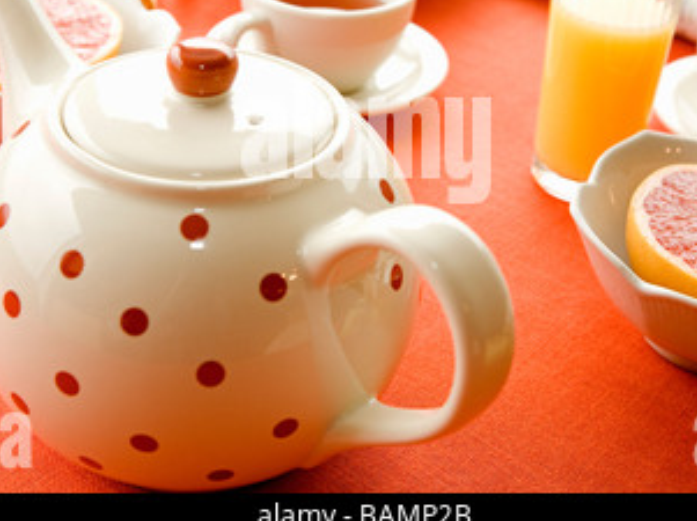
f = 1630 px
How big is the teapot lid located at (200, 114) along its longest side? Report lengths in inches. 4 inches
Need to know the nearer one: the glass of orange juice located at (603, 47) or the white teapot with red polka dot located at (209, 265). the white teapot with red polka dot
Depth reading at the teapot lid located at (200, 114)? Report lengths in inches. 24 inches
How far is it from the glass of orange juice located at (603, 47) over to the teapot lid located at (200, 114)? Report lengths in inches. 11 inches
